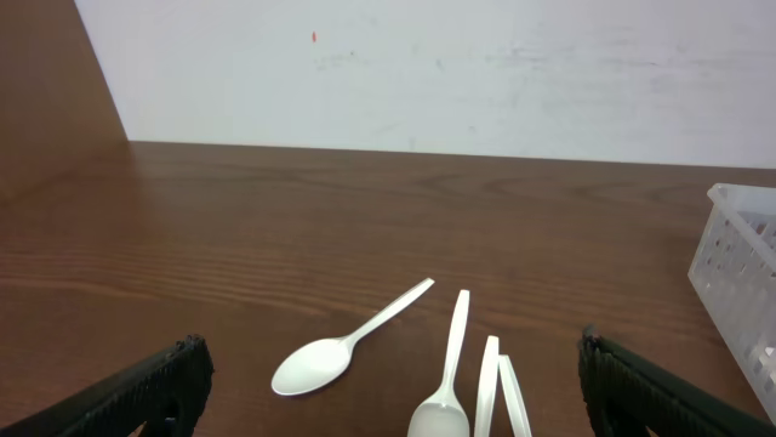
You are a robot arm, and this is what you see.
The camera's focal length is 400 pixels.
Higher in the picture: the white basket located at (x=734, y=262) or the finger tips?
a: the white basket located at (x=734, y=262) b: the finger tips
a
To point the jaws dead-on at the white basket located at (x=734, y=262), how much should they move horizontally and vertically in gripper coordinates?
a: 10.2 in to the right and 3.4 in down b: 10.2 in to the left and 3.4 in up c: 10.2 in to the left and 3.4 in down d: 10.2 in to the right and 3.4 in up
a
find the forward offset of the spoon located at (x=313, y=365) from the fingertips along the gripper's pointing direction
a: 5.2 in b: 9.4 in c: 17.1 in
a
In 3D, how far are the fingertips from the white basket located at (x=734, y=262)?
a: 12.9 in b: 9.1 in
a
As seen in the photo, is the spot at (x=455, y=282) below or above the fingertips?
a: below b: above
b
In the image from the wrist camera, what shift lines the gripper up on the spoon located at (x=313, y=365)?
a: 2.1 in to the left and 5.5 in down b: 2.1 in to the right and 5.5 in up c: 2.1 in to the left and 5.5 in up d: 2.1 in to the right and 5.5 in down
a
